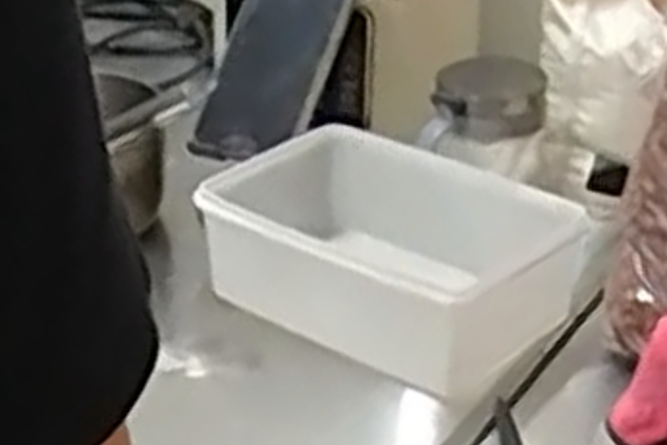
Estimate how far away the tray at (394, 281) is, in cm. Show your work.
Edges: (193, 191), (565, 319)
True span ~ 25.3 cm
Span in pixels = sqrt((565 - 193)**2 + (319 - 191)**2) = 393 px
Focal length ~ 1400 px
Depth = focal length * true span / span in pixels = 1400 * 25.3 / 393 = 90.1 cm
